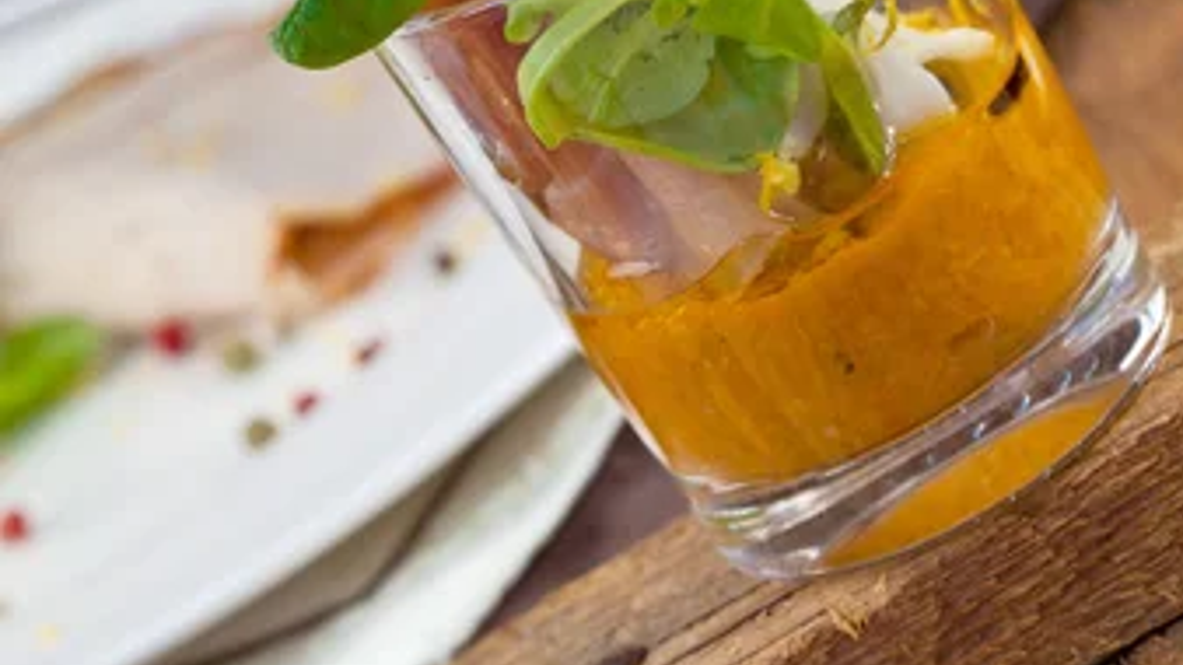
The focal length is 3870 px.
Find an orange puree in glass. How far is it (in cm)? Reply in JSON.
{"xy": [869, 295], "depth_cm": 36.0}
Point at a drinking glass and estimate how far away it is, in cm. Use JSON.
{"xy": [824, 253], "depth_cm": 35.9}
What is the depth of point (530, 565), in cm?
43.8
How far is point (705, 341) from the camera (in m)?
0.365
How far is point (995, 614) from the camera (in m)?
0.365
